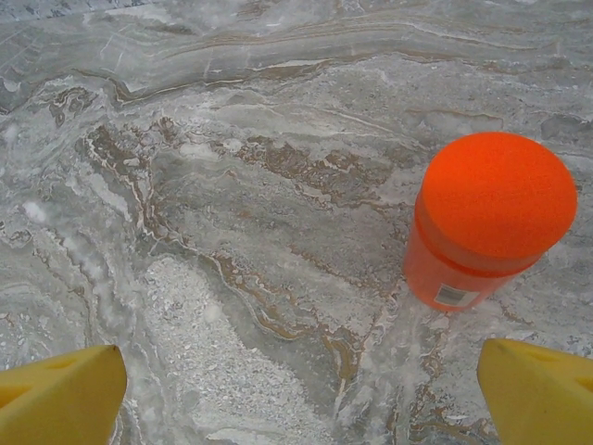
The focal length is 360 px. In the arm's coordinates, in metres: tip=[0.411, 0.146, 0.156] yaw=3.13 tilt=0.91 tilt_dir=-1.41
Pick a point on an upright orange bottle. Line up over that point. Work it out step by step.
Upright orange bottle: pixel (491, 218)
Spot straight below the gripper: (351, 379)
Error right in the image ≈ 0.061 m
Error up in the image ≈ 0.046 m
Image right, in the arm's axes = (cos(yaw), sin(yaw)) = (cos(3.13), sin(3.13)) = (-1.000, 0.012)
Image up, in the arm's axes = (-sin(yaw), cos(yaw)) = (-0.012, -1.000)
Move = error right × image right + error up × image up = 0.061 × (-1.000, 0.012) + 0.046 × (-0.012, -1.000) = (-0.062, -0.045) m
Goal = tip + move = (0.411, 0.146) + (-0.062, -0.045) = (0.349, 0.101) m
Length of the move = √((-0.062)² + (-0.045)²) = 0.077 m
Lined up before the move (within 0.02 m)? 0.077 ≥ 0.02, so no
